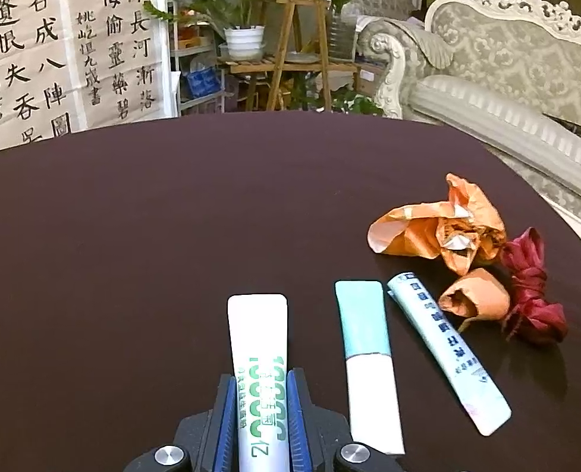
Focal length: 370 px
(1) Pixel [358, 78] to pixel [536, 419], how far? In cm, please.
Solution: Roughly 292.7 cm
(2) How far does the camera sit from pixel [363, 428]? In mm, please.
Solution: Roughly 120 mm
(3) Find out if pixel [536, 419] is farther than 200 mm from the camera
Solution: No
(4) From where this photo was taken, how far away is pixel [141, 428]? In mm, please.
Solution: Roughly 116 mm
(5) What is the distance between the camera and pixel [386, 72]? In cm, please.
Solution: Roughly 164.6 cm
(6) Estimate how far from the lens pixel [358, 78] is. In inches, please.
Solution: Roughly 106.1 in
